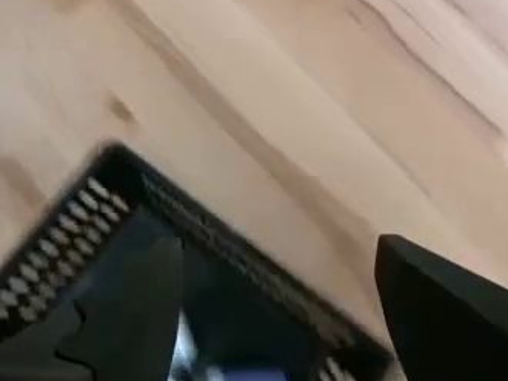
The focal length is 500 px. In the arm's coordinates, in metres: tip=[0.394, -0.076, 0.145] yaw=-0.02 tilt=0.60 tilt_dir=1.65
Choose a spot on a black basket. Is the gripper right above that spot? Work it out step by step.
Black basket: at (262, 321)
Spot straight below the gripper: (287, 287)
Offset right in the picture ≈ -0.013 m
Offset up in the picture ≈ -0.015 m
Picture right, in the arm's axes = (cos(yaw), sin(yaw)) = (cos(-0.02), sin(-0.02)) = (1.000, -0.020)
Picture up, in the arm's axes = (-sin(yaw), cos(yaw)) = (0.020, 1.000)
Move = offset right × picture right + offset up × picture up = -0.013 × (1.000, -0.020) + (-0.015) × (0.020, 1.000) = (-0.013, -0.015) m
New position = tip + move = (0.394, -0.076) + (-0.013, -0.015) = (0.381, -0.091) m
Length of the move = √((-0.013)² + (-0.015)²) = 0.01985 m
Lined up (within 0.02 m)? 0.01985 < 0.02, so yes
